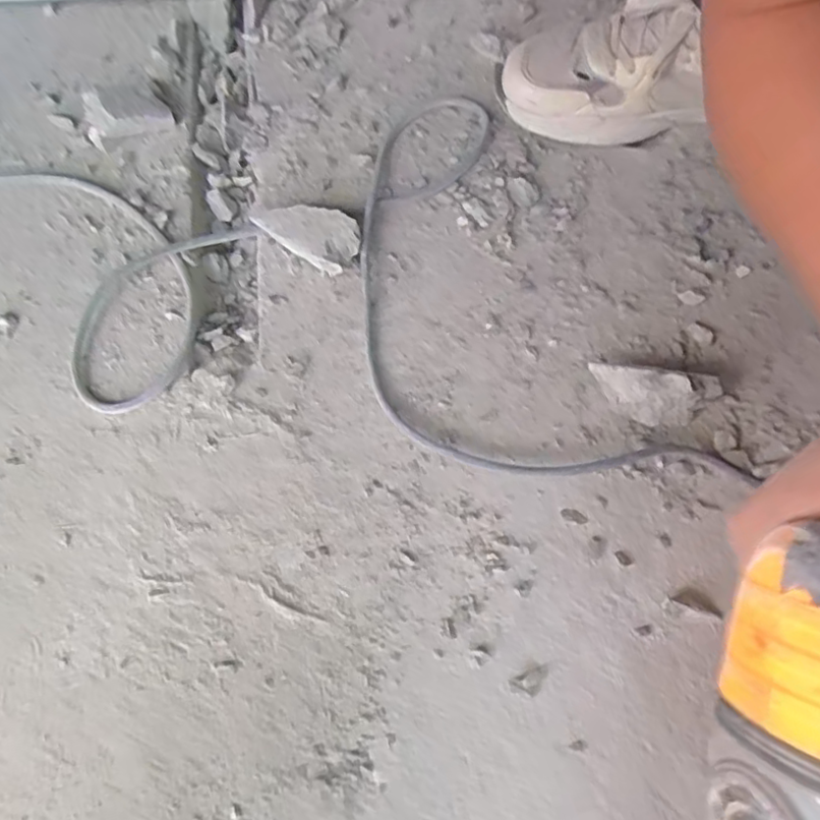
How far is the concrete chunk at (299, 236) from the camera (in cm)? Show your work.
Opposite edges: (257, 211), (347, 268)
Physical span ≈ 8.7 cm
Apparent span = √((347 − 257)² + (268 − 211)²) = 107 px
Focal length ≈ 650 px
Distance from the camera = focal length × physical span ÷ apparent span = 650 × 8.7 ÷ 107 = 52.9 cm
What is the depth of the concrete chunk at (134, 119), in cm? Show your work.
Opposite edges: (84, 119), (174, 119)
Physical span ≈ 8.1 cm
Apparent span = 174 − 84 = 90 px
Distance from the camera = focal length × physical span ÷ apparent span = 650 × 8.1 ÷ 90 = 58.5 cm
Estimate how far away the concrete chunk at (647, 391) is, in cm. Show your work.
Opposite edges: (595, 380), (722, 390)
Physical span ≈ 9.1 cm
Apparent span = √((722 − 595)² + (390 − 380)²) = 127 px
Distance from the camera = focal length × physical span ÷ apparent span = 650 × 9.1 ÷ 127 = 46.6 cm
